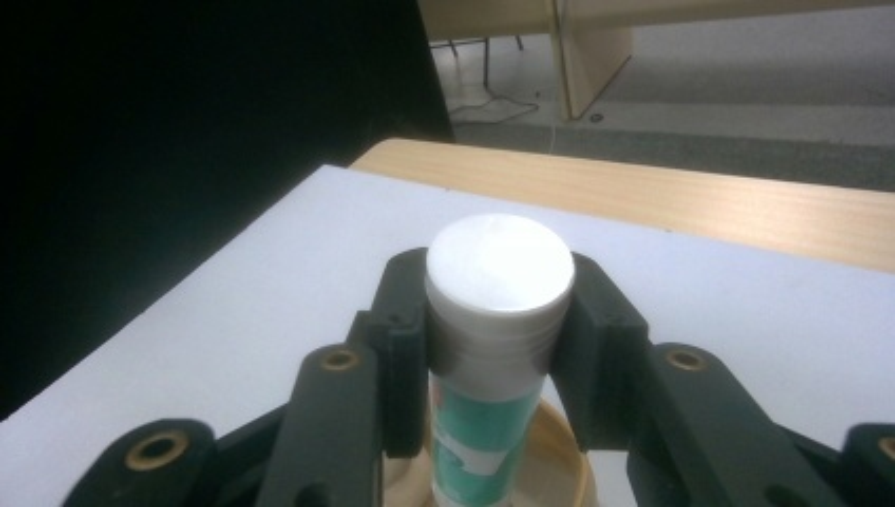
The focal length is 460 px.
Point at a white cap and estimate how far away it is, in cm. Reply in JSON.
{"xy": [499, 258], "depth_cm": 8.7}
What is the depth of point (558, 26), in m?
1.548
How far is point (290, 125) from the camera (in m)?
1.246
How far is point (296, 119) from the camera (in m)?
1.256
